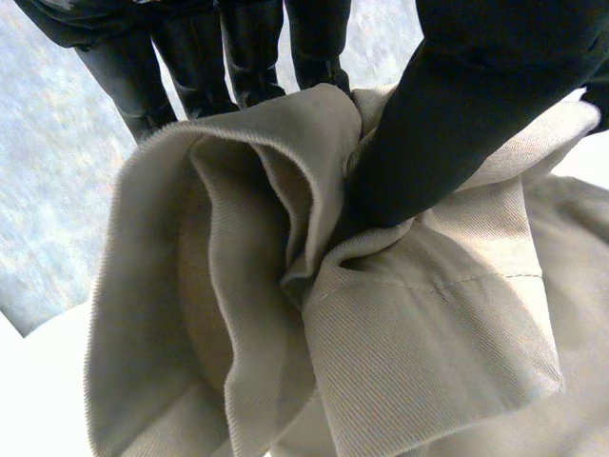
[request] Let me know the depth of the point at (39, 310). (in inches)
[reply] 25.8 inches
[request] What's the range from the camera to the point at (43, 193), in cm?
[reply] 60.8 centimetres
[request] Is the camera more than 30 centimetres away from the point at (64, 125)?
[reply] yes
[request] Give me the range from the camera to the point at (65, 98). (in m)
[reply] 0.579 metres
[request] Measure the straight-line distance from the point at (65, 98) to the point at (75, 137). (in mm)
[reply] 60 millimetres
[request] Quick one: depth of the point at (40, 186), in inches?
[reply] 23.8 inches
